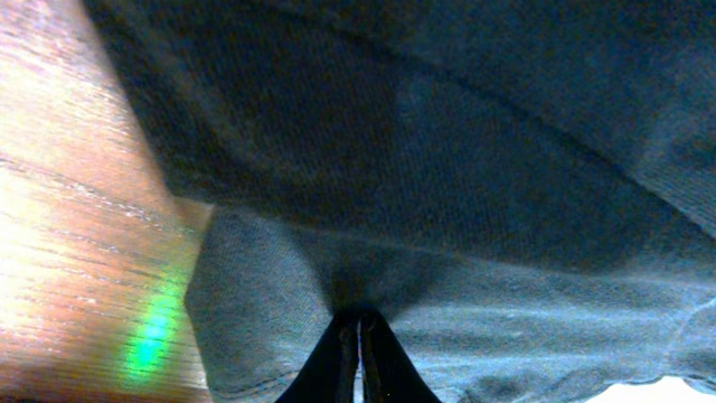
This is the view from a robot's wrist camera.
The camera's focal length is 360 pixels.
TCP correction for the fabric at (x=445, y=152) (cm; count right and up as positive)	(2, 5)
